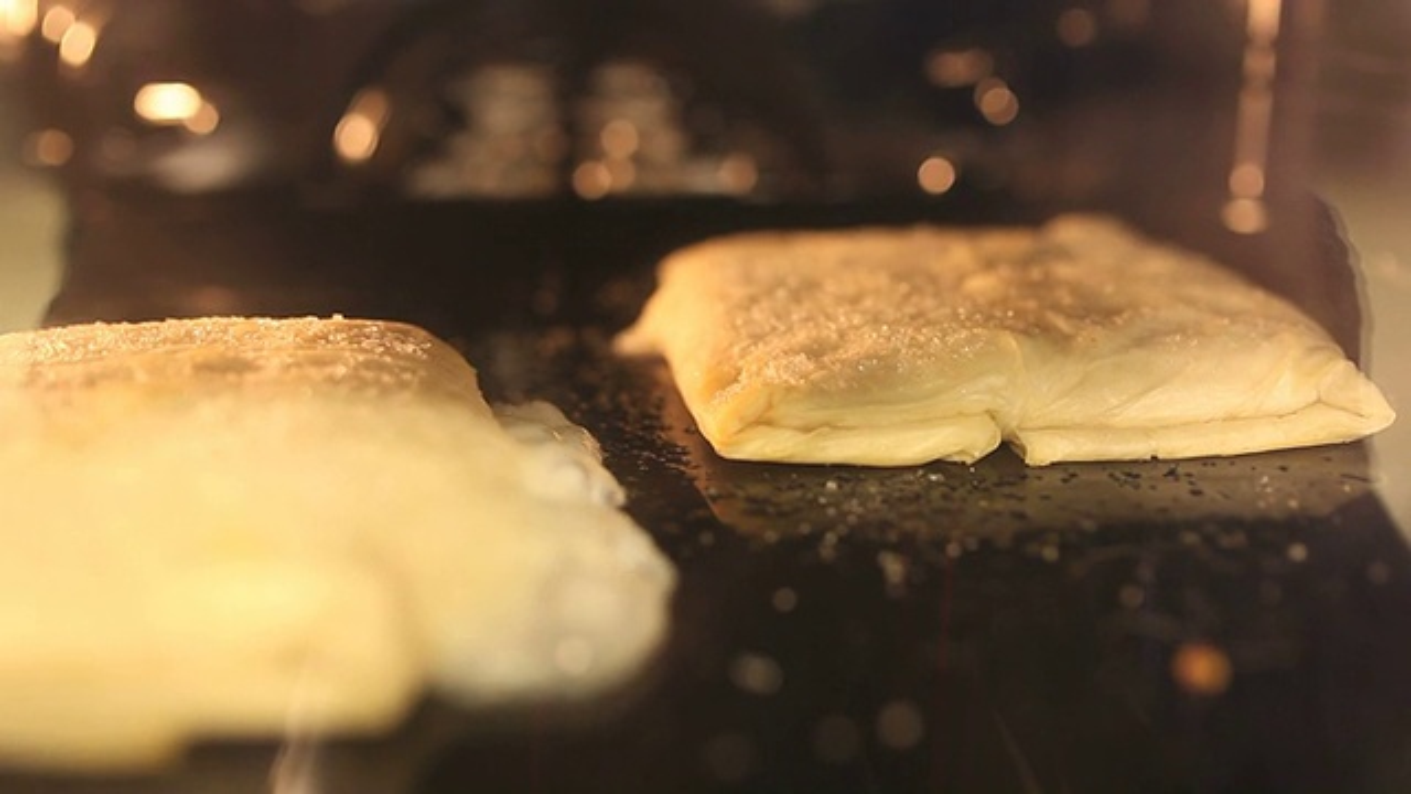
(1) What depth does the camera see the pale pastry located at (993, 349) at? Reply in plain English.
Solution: Roughly 33.8 cm from the viewpoint.
